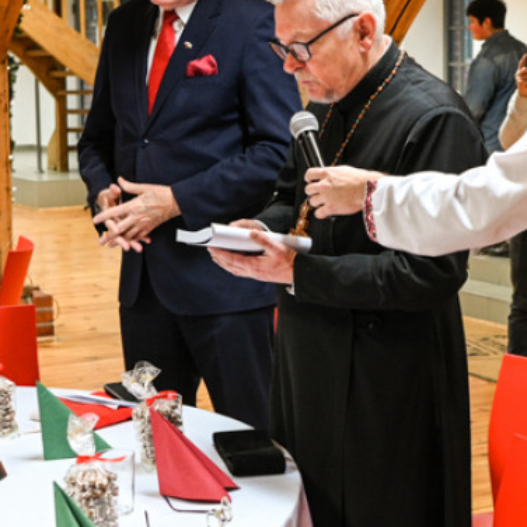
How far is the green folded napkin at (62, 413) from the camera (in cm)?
242.0
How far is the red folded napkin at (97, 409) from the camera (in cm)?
261.7
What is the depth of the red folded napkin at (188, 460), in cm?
214.6
